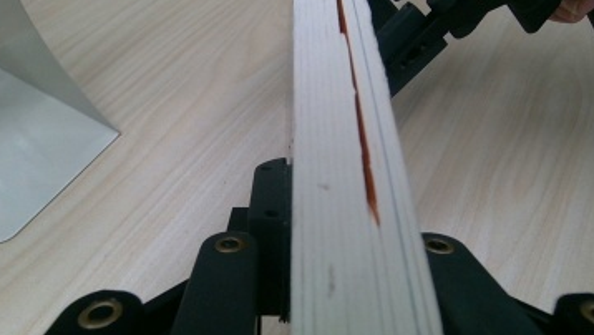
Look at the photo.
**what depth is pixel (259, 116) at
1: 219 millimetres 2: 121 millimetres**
1

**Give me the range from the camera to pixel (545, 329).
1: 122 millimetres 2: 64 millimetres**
2

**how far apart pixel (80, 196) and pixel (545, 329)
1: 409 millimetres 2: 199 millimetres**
2

